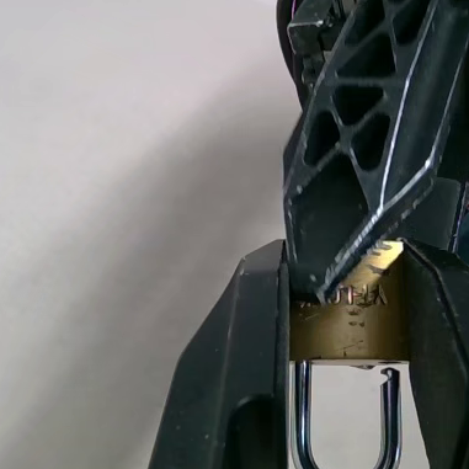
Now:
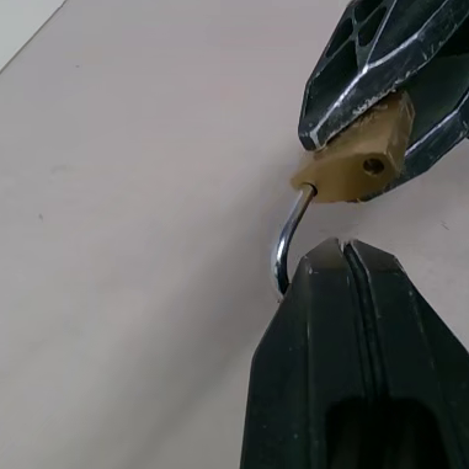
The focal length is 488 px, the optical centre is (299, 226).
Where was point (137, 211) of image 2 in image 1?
out of view
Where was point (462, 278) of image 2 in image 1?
hidden
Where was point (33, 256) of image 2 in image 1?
out of view
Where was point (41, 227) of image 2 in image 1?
out of view
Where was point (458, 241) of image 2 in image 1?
hidden
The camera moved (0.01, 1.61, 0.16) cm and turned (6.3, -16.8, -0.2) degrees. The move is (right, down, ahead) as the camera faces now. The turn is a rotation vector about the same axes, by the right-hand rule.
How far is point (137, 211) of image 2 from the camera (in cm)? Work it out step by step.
Match in image 1: out of view, so can't triangulate
Estimated depth: about 26.9 cm
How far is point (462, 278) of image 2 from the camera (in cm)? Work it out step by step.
Match in image 1: hidden, so can't triangulate
Estimated depth: about 28.4 cm
